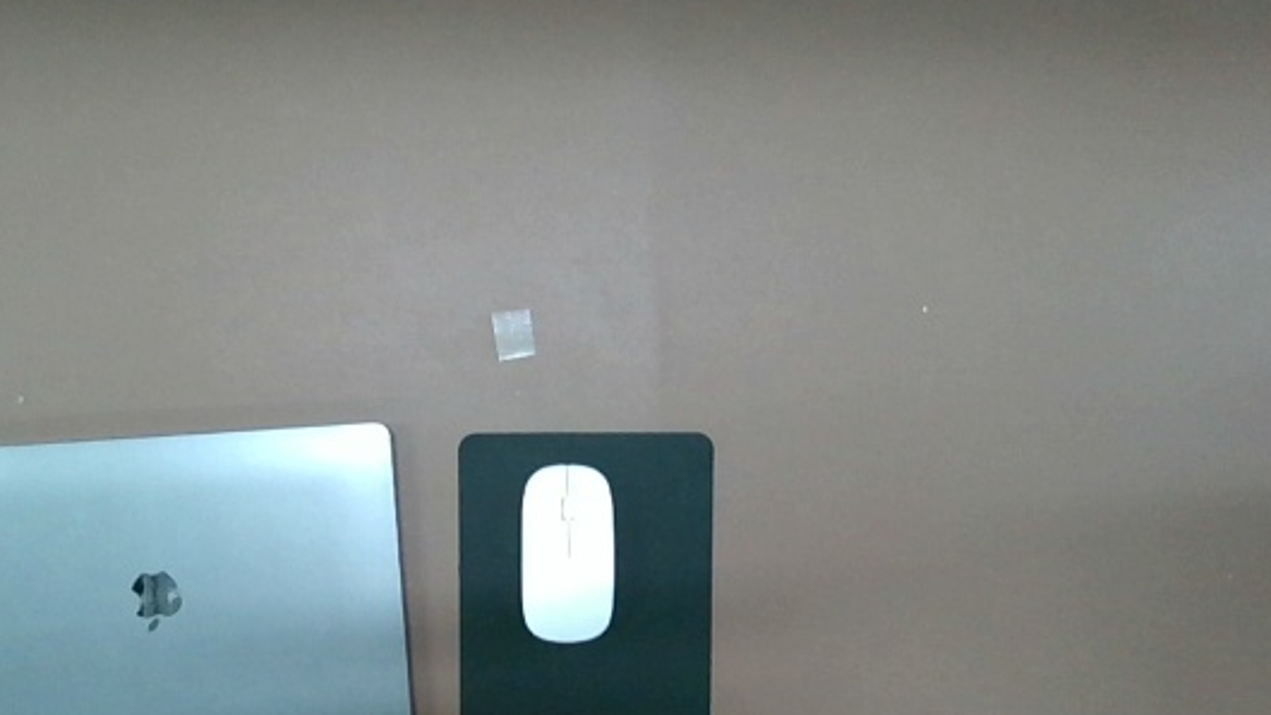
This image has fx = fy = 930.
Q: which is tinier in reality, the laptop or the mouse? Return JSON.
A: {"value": "mouse"}
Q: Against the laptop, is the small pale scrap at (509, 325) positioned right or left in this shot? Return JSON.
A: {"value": "right"}
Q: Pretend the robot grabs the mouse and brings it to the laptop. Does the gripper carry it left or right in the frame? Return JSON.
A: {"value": "left"}
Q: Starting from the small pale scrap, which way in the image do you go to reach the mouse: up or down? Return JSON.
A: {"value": "down"}
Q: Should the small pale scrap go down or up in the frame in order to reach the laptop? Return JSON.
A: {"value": "down"}
